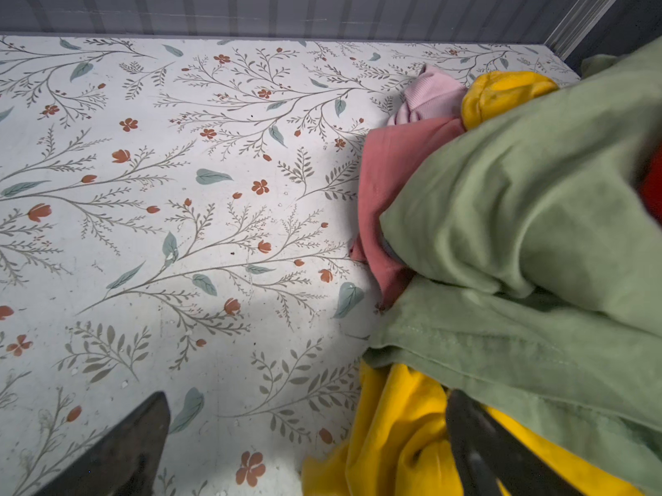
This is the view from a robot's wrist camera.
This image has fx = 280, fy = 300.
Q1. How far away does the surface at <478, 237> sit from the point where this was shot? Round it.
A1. ~0.16 metres

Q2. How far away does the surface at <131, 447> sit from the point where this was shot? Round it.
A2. ~0.07 metres

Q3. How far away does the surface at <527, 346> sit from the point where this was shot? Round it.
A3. ~0.14 metres

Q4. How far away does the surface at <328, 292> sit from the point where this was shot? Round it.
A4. ~0.22 metres

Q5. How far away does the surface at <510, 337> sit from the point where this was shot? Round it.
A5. ~0.15 metres

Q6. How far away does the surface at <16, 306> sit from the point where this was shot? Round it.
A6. ~0.16 metres

